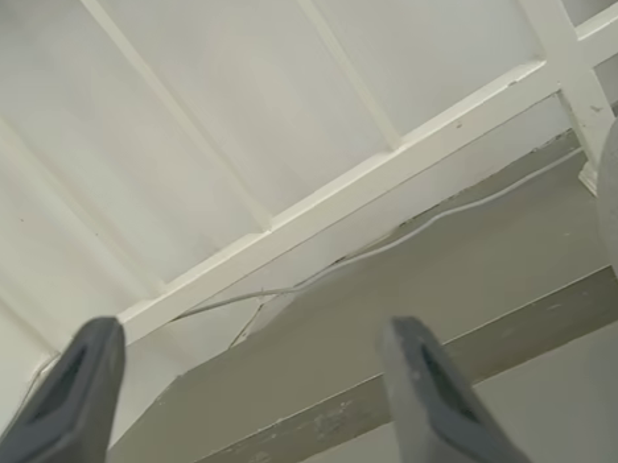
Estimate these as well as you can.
Tell me the distance from the viewpoint to the spot at (507,249). [centimeters] -> 85.0 cm
Would you say the spot at (336,203) lies more than 50 cm from where the camera is? -> yep
Length of the straight line joining the spot at (507,249) and the spot at (336,203), in centimeters? -> 22.3 cm
Which is farther out, the spot at (201,110) or the spot at (73,461)? -> the spot at (201,110)
What's nearer the camera in this picture, the spot at (234,381) or the spot at (410,166)? -> the spot at (410,166)
How far are the spot at (410,166) and the spot at (48,296) from each other, in centimeters? -> 59.2 cm
Depth to the spot at (48,296), please. [centimeters] -> 99.0 cm
